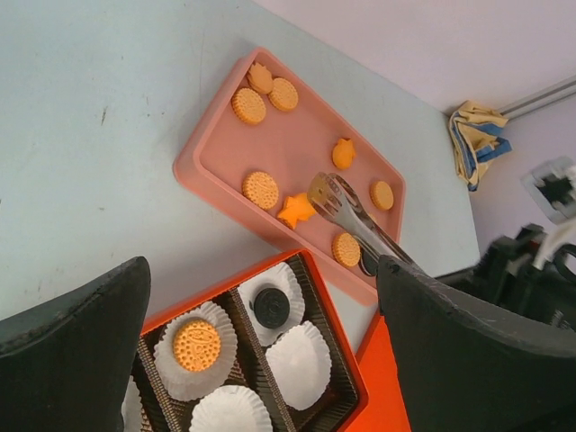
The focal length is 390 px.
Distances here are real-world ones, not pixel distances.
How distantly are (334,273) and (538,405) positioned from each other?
0.450 meters

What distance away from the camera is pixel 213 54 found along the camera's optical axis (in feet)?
1.659

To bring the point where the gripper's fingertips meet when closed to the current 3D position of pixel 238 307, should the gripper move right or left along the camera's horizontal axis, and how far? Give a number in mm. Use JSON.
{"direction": "left", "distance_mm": 39}

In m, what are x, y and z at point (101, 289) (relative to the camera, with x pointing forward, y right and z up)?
(0.104, -0.052, -0.020)

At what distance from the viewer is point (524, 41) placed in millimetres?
704

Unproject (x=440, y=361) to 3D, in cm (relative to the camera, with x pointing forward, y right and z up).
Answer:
(9.8, 3.8, -3.6)

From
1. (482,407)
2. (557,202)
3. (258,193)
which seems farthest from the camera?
(258,193)

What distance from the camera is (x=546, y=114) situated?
2.801ft

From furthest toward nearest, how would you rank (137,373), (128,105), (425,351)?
1. (128,105)
2. (137,373)
3. (425,351)

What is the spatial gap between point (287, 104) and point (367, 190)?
189 millimetres

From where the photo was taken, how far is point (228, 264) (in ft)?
1.446

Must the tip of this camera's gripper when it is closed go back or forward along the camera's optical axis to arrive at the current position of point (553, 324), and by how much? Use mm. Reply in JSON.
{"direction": "forward", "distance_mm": 124}

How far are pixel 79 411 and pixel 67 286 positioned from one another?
278 mm

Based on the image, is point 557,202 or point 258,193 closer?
point 557,202

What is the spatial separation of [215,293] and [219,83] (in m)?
0.284

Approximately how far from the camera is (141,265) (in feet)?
0.454

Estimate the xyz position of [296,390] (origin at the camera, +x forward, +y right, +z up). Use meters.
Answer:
(0.448, 0.009, -0.202)

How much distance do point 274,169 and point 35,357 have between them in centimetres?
44.1

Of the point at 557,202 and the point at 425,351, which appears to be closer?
the point at 425,351

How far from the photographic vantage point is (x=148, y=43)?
445mm

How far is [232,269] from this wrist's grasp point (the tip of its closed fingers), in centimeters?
30.2

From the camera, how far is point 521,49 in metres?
0.721

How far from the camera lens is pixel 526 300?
28.2 centimetres

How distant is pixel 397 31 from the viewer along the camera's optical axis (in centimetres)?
66.0

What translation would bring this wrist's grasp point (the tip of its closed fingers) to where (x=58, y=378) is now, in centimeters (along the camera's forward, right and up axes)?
(-6.8, -4.0, -1.7)

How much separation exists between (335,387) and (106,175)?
35.5 centimetres

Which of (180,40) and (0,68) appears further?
(180,40)
